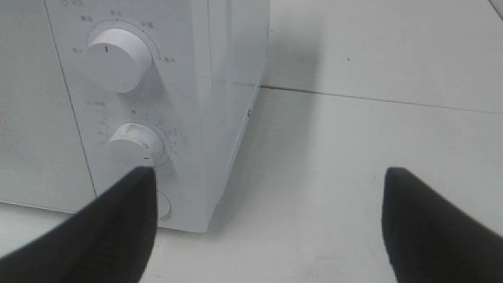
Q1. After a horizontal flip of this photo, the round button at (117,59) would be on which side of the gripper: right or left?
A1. right

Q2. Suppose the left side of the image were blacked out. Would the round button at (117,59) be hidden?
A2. yes

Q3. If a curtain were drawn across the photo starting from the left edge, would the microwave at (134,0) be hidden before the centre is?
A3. yes

